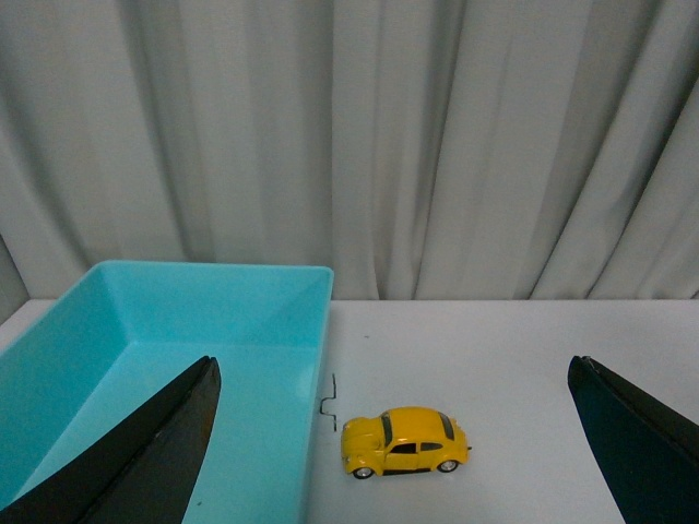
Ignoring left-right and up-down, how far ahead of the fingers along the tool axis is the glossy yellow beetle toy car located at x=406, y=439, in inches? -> Roughly 6 in.
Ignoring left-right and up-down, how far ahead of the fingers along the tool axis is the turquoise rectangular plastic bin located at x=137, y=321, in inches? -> Roughly 12 in.
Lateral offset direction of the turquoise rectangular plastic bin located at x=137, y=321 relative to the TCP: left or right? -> Hmm, left.
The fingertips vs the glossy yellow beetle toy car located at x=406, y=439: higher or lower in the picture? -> In the picture, the fingertips appear higher than the glossy yellow beetle toy car located at x=406, y=439.
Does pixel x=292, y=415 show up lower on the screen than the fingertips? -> Yes.
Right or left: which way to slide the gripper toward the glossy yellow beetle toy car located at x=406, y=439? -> Right, as far as I can tell.
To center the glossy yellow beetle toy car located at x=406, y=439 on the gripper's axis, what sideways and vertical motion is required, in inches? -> Move the gripper 1 in right and 9 in down.
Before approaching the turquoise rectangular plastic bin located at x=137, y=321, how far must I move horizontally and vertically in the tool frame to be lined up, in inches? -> Move 9 in left and 9 in down.
